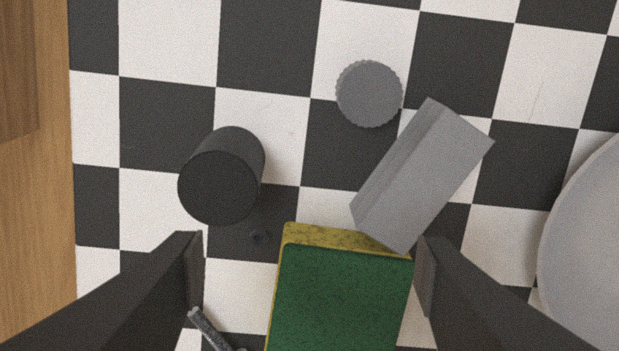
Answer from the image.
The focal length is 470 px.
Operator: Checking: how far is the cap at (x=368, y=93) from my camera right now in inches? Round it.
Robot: 9 in
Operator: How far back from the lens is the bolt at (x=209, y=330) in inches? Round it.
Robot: 11 in
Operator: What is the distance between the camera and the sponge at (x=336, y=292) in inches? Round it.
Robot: 9 in
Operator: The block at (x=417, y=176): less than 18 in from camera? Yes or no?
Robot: yes
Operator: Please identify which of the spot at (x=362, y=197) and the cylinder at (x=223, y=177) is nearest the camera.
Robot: the cylinder at (x=223, y=177)
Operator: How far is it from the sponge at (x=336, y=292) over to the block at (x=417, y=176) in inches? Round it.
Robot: 3 in
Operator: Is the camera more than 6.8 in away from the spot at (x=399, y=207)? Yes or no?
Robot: yes
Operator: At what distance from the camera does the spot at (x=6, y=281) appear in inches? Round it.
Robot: 39 in
